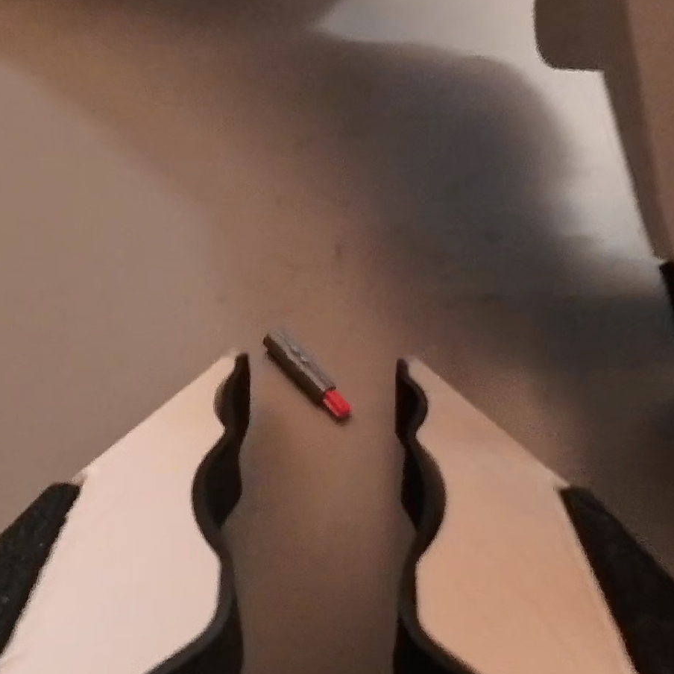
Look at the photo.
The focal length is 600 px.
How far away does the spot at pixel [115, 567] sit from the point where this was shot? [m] Approx. 0.075m
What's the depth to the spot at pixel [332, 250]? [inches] Approx. 7.3in
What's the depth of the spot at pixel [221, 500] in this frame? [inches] Approx. 4.0in
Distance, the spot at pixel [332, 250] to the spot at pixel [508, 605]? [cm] Approx. 13.1cm
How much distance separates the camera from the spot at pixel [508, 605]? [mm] Approx. 71mm
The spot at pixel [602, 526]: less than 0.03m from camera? No
